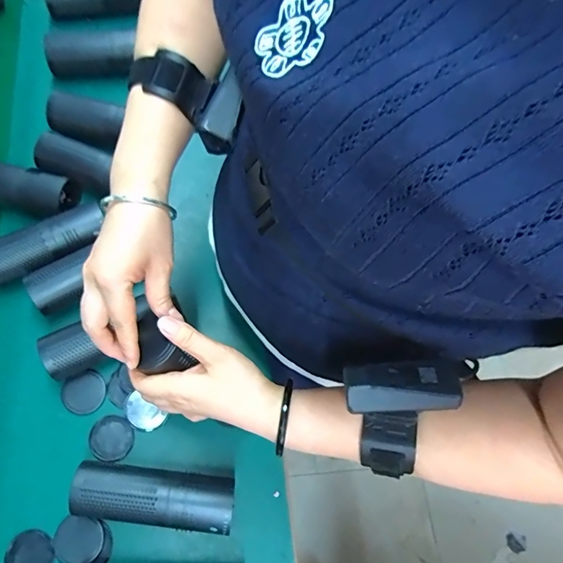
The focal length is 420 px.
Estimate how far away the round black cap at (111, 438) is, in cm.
48.3
